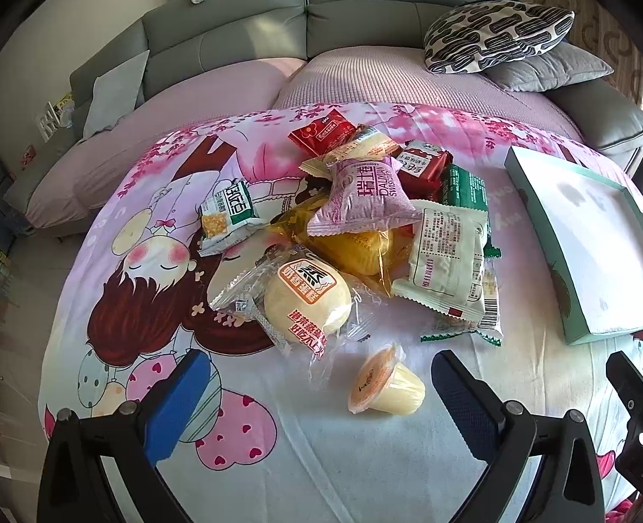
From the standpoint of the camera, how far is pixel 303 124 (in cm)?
34.3

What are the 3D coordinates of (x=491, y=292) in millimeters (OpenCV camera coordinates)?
(120, 20, 157)

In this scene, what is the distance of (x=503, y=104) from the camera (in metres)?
0.356

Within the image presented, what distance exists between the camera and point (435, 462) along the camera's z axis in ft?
0.390

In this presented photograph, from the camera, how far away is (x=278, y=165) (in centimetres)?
28.9

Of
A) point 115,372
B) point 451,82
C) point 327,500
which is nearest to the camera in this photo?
point 327,500

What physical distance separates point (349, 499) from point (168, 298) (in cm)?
22.2

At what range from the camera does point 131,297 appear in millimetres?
213

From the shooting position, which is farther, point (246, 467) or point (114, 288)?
point (114, 288)

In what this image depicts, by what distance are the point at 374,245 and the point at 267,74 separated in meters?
0.707

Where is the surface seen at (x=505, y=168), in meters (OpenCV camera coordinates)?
(0.233, -0.122, 0.258)

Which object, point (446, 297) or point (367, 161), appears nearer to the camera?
point (446, 297)

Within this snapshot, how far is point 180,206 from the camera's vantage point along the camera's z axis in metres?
0.266

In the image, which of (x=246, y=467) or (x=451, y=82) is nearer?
(x=246, y=467)

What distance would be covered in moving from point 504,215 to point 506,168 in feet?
0.286

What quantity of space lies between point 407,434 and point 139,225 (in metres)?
0.338

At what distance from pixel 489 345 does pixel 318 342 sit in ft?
0.419

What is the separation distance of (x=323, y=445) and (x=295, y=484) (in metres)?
0.035

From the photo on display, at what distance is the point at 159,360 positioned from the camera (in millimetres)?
178

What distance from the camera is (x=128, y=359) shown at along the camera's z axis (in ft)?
0.582

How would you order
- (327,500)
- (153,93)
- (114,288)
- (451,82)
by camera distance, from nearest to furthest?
(327,500), (114,288), (451,82), (153,93)

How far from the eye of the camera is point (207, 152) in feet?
1.071

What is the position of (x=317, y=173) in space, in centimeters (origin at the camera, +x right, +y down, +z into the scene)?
(-0.4, -8.4, 24.2)
